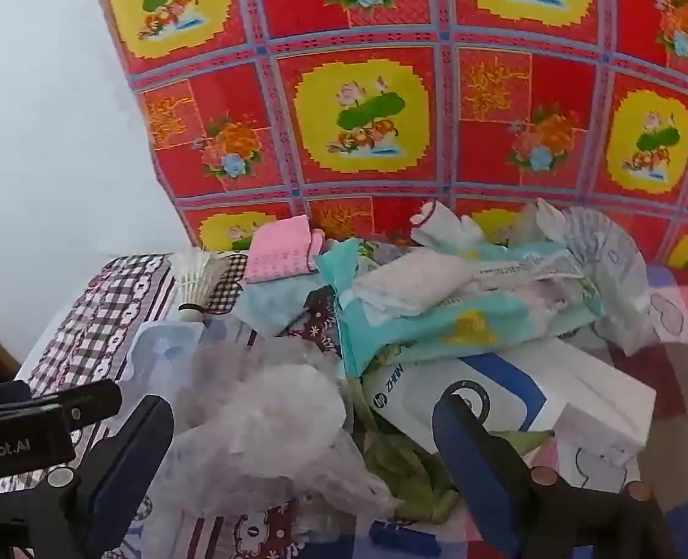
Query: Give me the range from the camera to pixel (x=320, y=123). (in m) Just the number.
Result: 0.318
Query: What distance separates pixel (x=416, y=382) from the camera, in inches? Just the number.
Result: 9.8
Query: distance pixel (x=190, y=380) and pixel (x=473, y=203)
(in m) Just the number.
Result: 0.325
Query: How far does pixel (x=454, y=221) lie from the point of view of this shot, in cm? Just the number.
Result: 35.6
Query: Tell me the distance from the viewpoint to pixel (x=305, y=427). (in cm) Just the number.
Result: 23.3
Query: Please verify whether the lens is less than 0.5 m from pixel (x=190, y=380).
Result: yes
